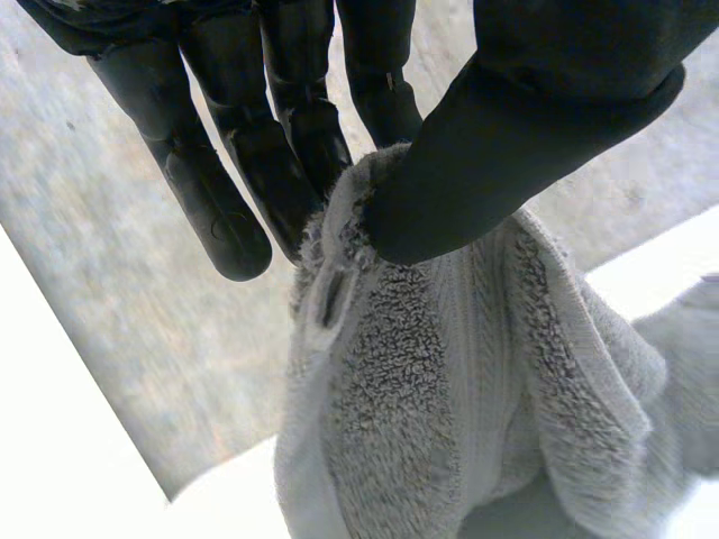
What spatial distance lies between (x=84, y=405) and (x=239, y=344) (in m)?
0.19

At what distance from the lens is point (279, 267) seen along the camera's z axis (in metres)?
0.58

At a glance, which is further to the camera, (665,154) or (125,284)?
(665,154)

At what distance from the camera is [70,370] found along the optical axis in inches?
19.97

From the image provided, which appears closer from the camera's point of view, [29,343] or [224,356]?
[29,343]

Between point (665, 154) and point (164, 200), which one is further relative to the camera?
point (665, 154)

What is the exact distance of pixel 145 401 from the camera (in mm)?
569

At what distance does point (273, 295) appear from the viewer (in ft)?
1.91

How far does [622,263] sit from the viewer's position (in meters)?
0.63

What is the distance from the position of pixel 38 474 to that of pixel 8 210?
0.31 meters

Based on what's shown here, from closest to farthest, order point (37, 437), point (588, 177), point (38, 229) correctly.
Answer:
point (37, 437) < point (38, 229) < point (588, 177)

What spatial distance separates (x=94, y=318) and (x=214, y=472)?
0.25 metres

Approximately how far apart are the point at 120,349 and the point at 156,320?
58 millimetres

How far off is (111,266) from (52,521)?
0.919ft

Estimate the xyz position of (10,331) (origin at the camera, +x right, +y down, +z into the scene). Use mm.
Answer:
(-359, 60, 448)

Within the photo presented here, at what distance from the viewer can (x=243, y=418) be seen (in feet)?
1.94

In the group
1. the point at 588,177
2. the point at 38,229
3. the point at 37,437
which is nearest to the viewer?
the point at 37,437

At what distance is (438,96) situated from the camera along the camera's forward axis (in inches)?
23.15

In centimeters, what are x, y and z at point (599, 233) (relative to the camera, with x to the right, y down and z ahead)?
(35.1, -5.9, 64.5)

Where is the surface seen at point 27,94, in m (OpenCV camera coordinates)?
(-0.389, -0.208, 0.510)

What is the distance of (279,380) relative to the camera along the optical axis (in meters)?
0.59

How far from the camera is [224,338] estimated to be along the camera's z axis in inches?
22.69

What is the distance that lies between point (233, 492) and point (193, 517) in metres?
0.05
